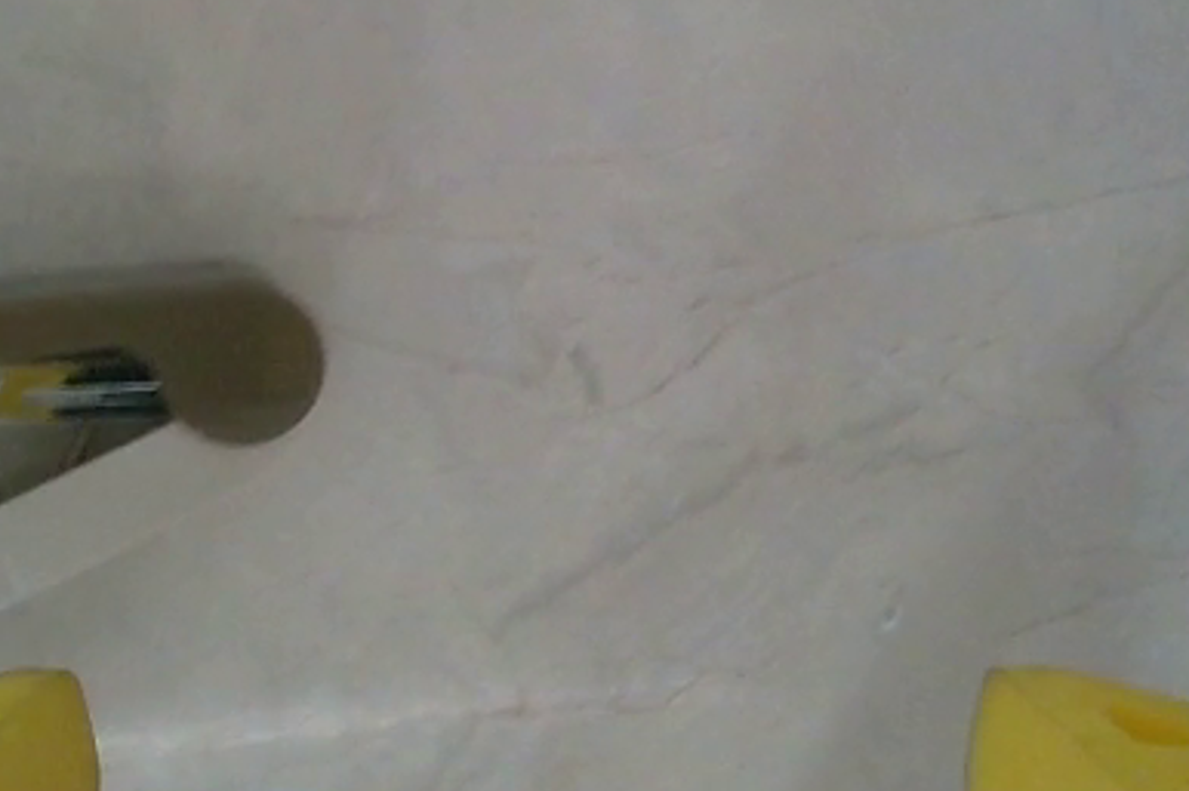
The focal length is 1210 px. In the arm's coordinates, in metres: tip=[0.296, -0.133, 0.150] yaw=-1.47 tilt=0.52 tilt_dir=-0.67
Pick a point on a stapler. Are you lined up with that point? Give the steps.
Stapler: at (93, 420)
Spot straight below the gripper: (280, 444)
Offset right in the image ≈ -0.028 m
Offset up in the image ≈ 0.005 m
Image right, in the arm's axes = (cos(yaw), sin(yaw)) = (cos(-1.47), sin(-1.47)) = (0.101, -0.995)
Image up, in the arm's axes = (-sin(yaw), cos(yaw)) = (0.995, 0.101)
Move = offset right * image right + offset up * image up = -0.028 * (0.101, -0.995) + 0.005 * (0.995, 0.101) = (0.002, 0.028) m
New position = tip + move = (0.296, -0.133) + (0.002, 0.028) = (0.298, -0.105) m
Length of the move = sqrt(0.002^2 + 0.028^2) = 0.028 m
Lined up (within 0.02 m)? 0.028 >= 0.02, so no
